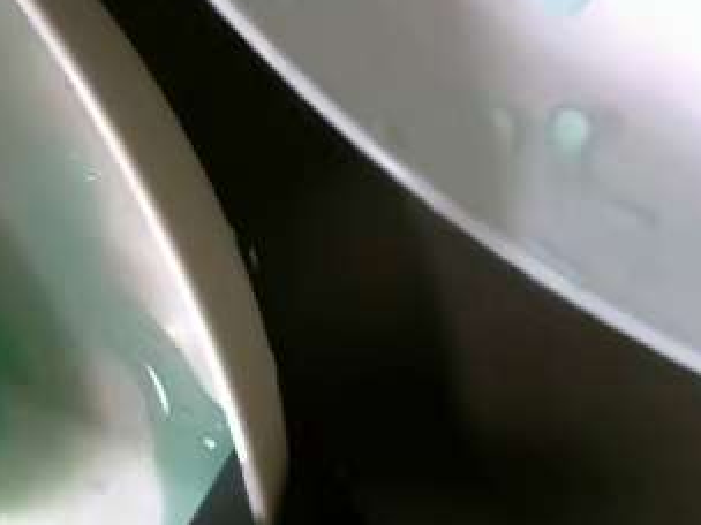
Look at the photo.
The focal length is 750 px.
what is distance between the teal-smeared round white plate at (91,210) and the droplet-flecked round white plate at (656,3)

Best guess: 7.0 cm.

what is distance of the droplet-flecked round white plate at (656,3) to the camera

Somewhere near 6.5 cm.

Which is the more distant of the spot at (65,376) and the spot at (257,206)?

I'd go with the spot at (65,376).

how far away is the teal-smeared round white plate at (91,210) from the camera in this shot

The depth is 9.7 cm.

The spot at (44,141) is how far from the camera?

Looks like 9.6 cm.

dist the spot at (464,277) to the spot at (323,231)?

About 1.7 cm apart.

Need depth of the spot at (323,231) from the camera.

Depth: 8.7 cm.

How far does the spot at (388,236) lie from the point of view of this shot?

8.4 cm.

